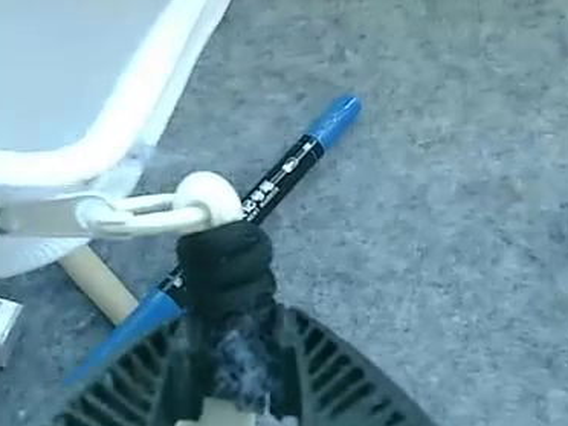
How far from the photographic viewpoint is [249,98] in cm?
25.5

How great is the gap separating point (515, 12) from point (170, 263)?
0.16m

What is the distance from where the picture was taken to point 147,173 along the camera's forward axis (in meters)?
0.24

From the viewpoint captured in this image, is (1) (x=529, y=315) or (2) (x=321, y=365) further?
(1) (x=529, y=315)

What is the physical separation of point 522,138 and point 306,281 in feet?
0.30

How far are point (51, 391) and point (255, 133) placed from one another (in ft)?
0.36

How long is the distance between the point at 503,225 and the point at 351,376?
135 millimetres

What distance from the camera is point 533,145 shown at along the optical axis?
0.24 metres

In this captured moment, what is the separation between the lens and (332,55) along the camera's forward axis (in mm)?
262

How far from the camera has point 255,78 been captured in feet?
0.85

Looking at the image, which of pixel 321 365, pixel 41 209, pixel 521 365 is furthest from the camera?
pixel 521 365

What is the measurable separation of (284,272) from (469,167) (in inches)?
2.90

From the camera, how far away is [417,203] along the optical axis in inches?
9.08

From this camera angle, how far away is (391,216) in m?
0.23

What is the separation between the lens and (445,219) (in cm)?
22.8

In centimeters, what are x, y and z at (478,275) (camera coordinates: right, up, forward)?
(6.1, -2.0, 21.8)

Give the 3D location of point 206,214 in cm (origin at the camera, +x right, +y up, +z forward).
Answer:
(-1.4, 0.0, 12.4)

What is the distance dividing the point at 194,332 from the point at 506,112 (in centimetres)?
16.7

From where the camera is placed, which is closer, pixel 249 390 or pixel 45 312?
pixel 249 390

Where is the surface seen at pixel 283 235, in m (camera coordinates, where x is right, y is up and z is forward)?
(0.000, -0.008, 0.229)

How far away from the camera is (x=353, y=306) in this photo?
21.6cm

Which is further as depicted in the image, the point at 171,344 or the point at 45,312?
the point at 45,312

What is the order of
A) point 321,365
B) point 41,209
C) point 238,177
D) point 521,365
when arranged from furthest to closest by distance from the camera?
1. point 238,177
2. point 521,365
3. point 41,209
4. point 321,365
